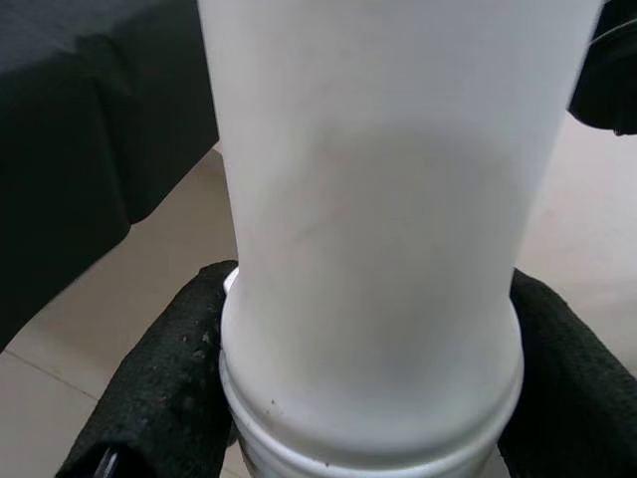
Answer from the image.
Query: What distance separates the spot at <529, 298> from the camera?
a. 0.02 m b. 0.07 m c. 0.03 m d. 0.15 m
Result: b.
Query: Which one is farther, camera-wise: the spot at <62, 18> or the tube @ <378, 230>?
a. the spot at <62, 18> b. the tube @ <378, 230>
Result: a.
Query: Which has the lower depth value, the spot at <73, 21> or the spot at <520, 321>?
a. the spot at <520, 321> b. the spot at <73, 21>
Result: a.
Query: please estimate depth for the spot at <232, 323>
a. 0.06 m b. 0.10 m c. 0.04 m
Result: a.
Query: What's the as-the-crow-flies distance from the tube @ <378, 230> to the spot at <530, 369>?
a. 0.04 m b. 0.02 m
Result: a.
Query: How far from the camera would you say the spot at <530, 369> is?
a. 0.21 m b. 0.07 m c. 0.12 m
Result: b.
